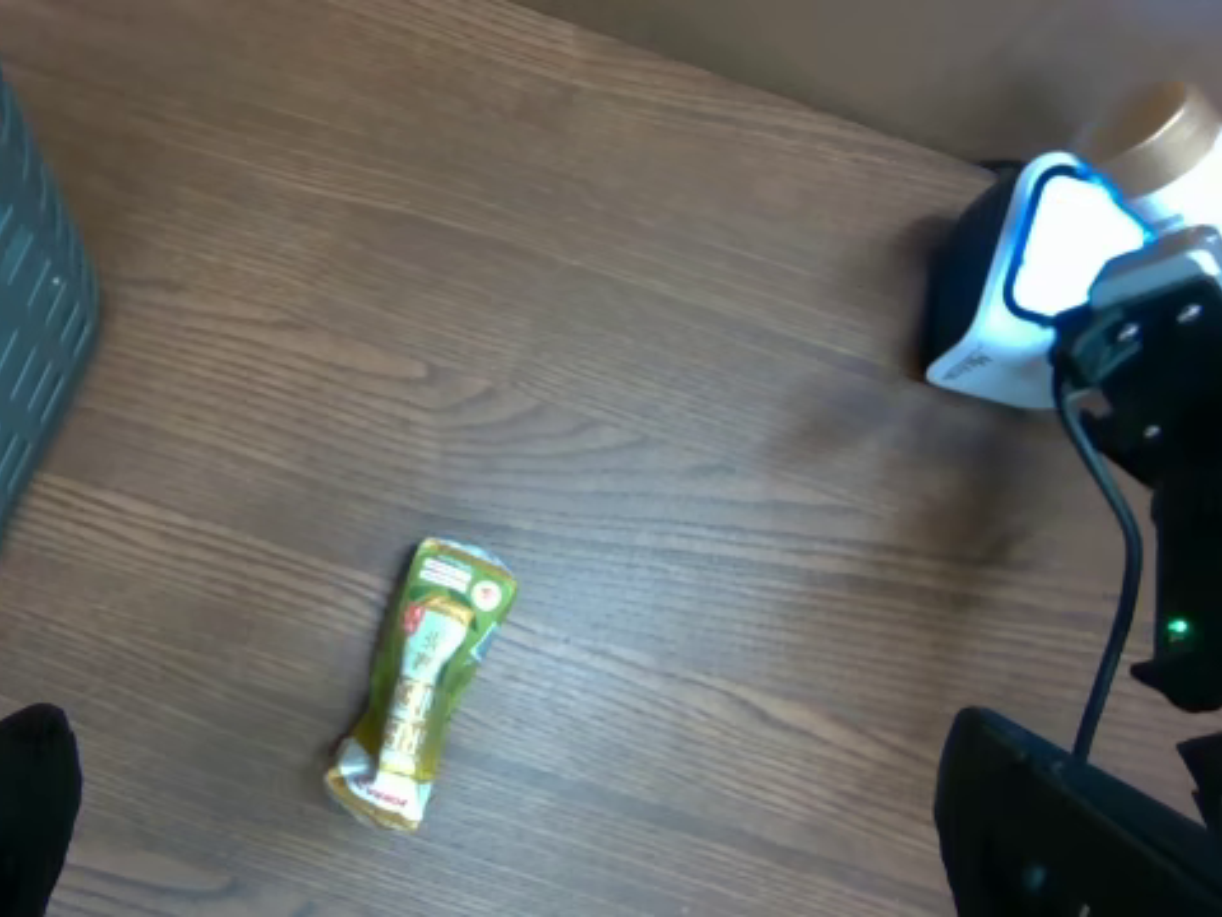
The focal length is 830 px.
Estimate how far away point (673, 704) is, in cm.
44.8
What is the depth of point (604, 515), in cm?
46.6
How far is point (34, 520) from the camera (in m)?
0.430
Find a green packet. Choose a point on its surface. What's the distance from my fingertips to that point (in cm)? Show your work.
Where the fingertips would meet: pixel (486, 754), depth ≈ 9.5 cm
Green packet: pixel (454, 599), depth ≈ 39.9 cm
Ahead = object depth - fingertip depth = 39.9 - 9.5 = 30.4 cm
Right of the fingertips ≈ -1.9 cm
Down from the fingertips ≈ 3.3 cm
Distance = sqrt(ahead^2 + right^2 + down^2) = sqrt(30.4^2 + (-1.9)^2 + 3.3^2) = 30.6 cm
